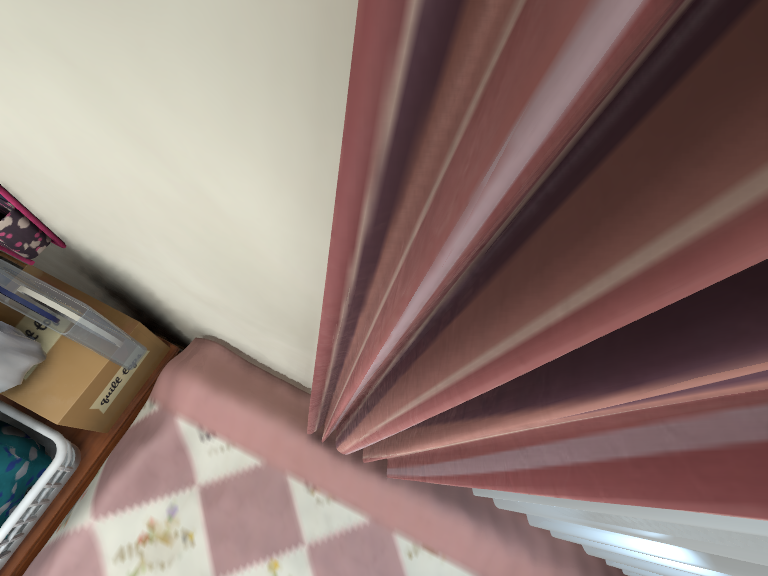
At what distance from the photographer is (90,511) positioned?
97.2 cm

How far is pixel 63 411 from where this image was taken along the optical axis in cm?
102.3

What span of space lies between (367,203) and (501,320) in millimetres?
74

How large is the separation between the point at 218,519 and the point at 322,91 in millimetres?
1130

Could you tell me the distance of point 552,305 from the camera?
0.134 meters

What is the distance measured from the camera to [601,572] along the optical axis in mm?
1081

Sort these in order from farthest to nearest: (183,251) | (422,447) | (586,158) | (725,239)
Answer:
(183,251) > (422,447) > (586,158) > (725,239)

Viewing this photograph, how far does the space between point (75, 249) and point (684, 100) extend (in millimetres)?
1261

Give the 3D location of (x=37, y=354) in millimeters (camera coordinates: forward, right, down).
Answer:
(1043, -872, 167)

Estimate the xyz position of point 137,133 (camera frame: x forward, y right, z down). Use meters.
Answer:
(0.397, -0.236, -0.148)

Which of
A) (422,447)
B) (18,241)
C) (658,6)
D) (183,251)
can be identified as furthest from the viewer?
(18,241)

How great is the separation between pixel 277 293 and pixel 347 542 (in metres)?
0.789

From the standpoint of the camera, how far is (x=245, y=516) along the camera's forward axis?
1055 mm

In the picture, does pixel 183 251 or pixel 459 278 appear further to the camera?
pixel 183 251

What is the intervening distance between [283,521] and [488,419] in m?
0.997

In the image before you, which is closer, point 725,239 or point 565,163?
point 725,239

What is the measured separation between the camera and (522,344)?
152 mm

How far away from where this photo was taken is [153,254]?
0.741 m

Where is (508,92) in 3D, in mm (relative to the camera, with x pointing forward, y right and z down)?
(84, 25, -40)

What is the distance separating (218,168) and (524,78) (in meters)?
0.363

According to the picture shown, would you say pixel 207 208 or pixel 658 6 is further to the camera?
pixel 207 208

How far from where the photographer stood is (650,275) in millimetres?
94

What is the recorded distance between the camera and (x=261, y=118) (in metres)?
0.297
